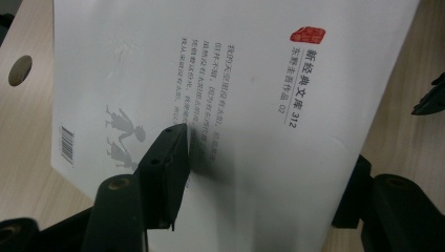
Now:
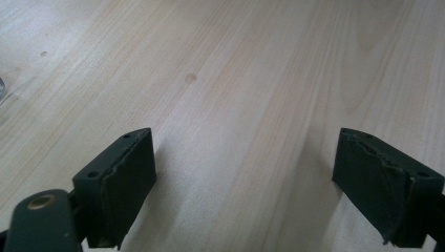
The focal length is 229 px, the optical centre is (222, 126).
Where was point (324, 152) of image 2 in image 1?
out of view
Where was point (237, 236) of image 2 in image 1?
out of view
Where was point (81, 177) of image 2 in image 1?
on the gripper
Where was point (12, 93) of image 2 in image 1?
out of view
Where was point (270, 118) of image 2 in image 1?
out of view
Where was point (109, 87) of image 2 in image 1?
out of view
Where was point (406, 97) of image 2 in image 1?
out of view
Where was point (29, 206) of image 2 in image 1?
on the gripper
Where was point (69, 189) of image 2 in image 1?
on the gripper
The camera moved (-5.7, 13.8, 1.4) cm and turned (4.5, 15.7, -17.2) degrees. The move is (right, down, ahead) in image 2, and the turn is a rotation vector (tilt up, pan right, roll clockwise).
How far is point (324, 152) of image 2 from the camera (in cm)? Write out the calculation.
In image 1: out of view, so can't triangulate
Estimated depth ≈ 10.6 cm
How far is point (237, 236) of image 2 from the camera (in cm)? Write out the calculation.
In image 1: out of view, so can't triangulate
Estimated depth ≈ 9.2 cm
